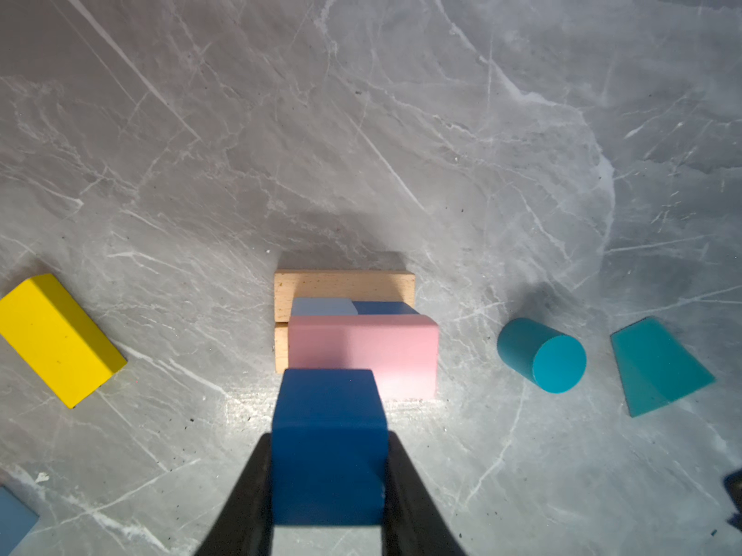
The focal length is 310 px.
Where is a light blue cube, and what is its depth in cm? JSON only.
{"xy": [321, 306], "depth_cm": 14.8}
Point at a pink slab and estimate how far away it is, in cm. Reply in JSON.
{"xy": [364, 351], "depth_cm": 12.2}
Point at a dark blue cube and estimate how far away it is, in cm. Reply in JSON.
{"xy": [328, 409], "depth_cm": 8.5}
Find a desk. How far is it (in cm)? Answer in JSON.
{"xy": [183, 144], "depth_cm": 16.3}
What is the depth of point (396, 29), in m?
0.163
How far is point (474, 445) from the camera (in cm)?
20.0
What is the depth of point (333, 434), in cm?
7.9
